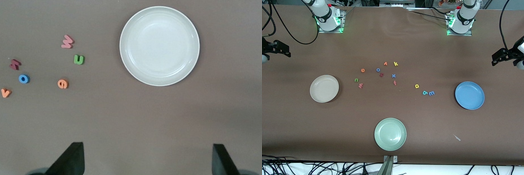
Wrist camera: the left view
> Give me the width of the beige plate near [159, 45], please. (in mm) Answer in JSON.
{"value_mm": 200}
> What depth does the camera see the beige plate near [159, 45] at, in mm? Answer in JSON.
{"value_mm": 559}
